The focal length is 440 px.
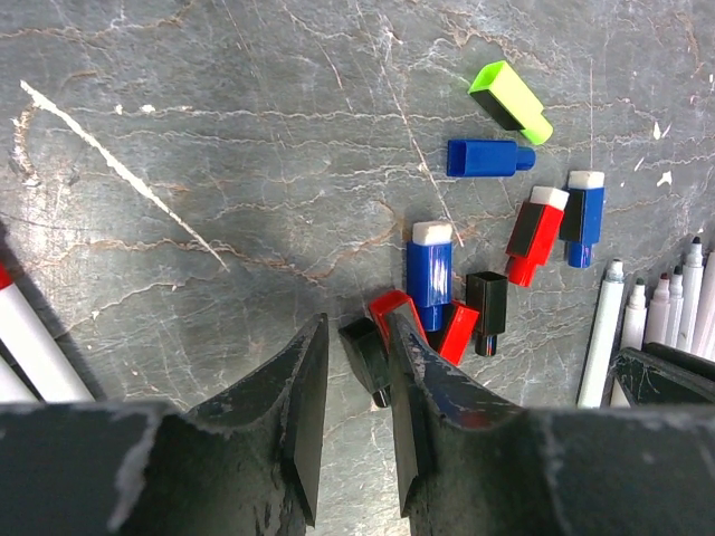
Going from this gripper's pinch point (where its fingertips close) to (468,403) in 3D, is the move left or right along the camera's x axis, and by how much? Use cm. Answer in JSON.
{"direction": "right", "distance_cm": 2.1}

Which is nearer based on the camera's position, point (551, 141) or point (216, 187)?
point (216, 187)

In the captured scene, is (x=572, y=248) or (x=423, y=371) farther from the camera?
(x=572, y=248)

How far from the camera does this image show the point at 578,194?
178 mm

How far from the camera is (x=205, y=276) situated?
13.5cm

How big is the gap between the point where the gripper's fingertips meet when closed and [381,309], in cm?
1.0

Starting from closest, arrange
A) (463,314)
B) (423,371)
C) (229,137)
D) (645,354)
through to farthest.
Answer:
(423,371), (229,137), (463,314), (645,354)

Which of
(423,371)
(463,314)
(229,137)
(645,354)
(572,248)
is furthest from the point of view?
(645,354)

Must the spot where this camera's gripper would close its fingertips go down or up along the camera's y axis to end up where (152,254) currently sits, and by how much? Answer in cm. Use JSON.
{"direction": "up", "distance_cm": 2.3}

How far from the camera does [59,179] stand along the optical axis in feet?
0.375

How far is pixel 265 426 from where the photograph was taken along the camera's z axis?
0.060 metres

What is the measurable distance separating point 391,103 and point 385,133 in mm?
10

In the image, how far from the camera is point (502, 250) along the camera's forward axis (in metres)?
0.180

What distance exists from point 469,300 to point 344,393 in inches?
2.40

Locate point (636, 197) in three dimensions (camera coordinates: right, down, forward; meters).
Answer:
(0.130, -0.034, 0.206)

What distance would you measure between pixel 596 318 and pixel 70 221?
0.717 ft

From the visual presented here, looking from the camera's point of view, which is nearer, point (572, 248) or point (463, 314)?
point (463, 314)

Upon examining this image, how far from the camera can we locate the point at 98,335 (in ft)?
0.415

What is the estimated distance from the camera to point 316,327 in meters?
0.127

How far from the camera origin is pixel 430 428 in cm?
6.3

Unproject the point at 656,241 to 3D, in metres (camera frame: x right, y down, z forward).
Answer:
(0.149, -0.013, 0.220)

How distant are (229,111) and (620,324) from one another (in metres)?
0.212

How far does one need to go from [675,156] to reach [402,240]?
6.06 inches

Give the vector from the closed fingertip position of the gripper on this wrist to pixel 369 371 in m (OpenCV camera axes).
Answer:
(0.004, 0.017, 0.003)

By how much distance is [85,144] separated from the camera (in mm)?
115

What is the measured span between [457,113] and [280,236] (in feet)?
0.254

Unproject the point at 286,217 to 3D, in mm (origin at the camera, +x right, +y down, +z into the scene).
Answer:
(-25, -16, 141)
